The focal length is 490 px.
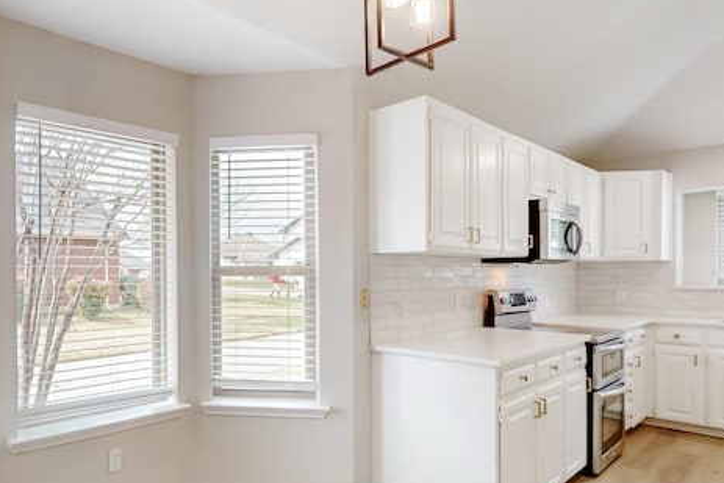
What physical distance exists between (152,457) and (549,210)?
9.90 ft

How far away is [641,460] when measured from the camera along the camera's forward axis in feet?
11.5

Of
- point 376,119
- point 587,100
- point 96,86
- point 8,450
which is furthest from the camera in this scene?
point 587,100

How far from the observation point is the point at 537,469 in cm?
261

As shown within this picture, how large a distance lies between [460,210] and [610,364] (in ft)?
5.20

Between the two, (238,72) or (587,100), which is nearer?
(238,72)

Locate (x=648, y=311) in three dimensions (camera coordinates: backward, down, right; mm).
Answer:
(-4750, 677, 2691)

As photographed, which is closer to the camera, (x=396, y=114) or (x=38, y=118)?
(x=38, y=118)

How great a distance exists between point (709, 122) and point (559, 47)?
2010mm

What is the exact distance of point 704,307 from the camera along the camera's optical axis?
14.8 feet

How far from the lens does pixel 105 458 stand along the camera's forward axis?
7.48 feet

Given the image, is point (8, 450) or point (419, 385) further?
point (419, 385)

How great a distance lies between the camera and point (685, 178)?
4688 millimetres

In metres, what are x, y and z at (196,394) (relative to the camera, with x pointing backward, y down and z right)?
(-2.65, 0.86, -0.93)

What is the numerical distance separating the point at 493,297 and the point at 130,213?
2581 mm

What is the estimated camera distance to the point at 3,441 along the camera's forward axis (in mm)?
1987

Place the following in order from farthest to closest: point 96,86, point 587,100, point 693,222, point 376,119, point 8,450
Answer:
point 693,222, point 587,100, point 376,119, point 96,86, point 8,450

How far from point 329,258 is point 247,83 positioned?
1.07 meters

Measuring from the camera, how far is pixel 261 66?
267 cm

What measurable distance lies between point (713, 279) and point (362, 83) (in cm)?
391

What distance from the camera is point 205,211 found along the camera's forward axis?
2718 mm

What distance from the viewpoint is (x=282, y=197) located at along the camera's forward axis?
2.75 m

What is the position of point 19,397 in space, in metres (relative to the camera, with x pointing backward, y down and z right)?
(-2.08, 0.71, -1.55)
